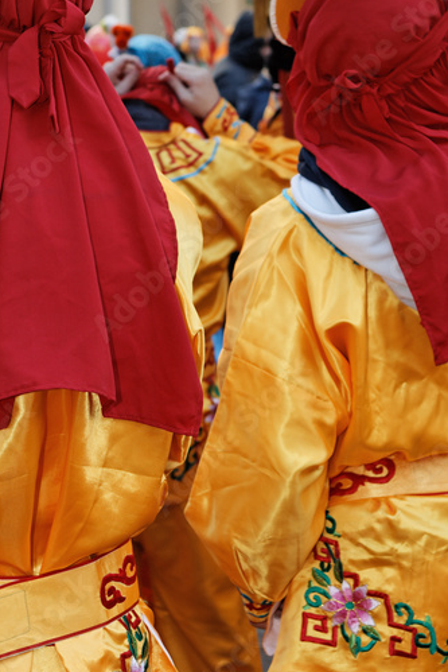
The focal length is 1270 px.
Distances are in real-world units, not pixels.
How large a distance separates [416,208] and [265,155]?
1.09 m

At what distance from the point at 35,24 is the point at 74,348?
41 cm

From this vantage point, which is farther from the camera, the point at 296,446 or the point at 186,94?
the point at 186,94

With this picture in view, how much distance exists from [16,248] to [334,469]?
27.3 inches

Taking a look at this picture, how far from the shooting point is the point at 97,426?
1.67 metres

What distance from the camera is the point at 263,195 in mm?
2855

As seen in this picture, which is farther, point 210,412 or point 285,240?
point 210,412

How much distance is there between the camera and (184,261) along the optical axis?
1.89 metres

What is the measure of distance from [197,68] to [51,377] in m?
1.72

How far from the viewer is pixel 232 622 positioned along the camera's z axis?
2.92m

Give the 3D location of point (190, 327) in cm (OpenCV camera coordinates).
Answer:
(-5, -1, 185)

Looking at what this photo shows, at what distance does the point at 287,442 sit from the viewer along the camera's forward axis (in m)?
1.90

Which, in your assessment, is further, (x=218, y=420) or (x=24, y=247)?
(x=218, y=420)

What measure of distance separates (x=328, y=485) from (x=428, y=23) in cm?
73

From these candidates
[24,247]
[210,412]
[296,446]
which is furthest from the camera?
[210,412]

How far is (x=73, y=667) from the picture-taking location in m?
1.65

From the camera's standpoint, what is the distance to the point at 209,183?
2827 mm

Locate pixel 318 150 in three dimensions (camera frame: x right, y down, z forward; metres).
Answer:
(0.15, -0.29, 1.97)

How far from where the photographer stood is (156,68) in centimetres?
306

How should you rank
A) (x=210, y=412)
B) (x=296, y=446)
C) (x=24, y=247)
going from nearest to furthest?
(x=24, y=247)
(x=296, y=446)
(x=210, y=412)

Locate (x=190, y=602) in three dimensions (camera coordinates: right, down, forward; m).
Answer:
(-0.07, 0.60, 2.89)

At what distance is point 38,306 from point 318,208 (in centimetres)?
55

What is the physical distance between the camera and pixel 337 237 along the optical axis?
6.26 feet
